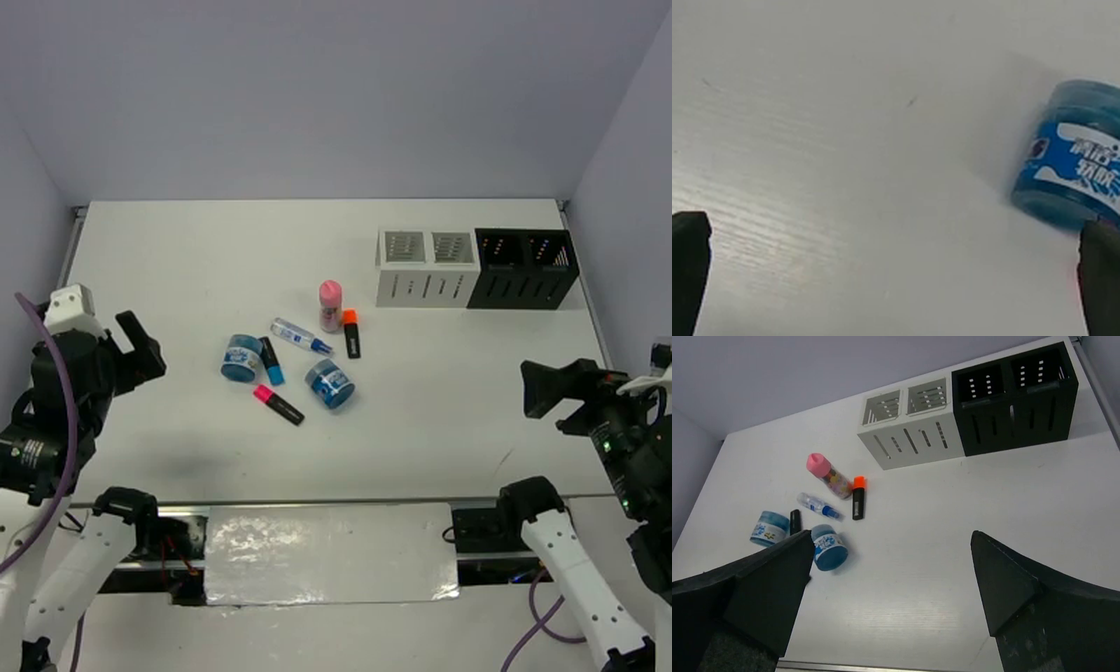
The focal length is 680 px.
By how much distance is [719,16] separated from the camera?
39.1 cm

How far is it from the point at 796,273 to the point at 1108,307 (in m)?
0.270

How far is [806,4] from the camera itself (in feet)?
1.321

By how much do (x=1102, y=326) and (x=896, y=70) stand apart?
0.968 feet

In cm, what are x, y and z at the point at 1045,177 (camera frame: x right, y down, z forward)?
(7.9, 0.5, 35.8)

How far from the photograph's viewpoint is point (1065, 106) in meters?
0.374

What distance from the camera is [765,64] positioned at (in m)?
0.392

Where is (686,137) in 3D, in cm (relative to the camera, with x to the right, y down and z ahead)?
(-11.4, -1.7, 37.6)

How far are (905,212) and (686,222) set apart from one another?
0.256 m

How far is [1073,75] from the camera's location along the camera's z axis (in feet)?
1.406

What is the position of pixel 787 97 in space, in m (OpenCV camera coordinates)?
(-0.062, -0.040, 0.390)

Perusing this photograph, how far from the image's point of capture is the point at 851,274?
1.247 ft

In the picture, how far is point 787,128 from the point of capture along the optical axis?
1.270ft

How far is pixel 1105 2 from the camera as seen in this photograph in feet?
1.454

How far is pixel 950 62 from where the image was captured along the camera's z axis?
414mm

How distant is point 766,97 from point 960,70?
11.7 centimetres

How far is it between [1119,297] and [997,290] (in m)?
0.283

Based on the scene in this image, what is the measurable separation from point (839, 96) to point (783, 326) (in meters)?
0.133
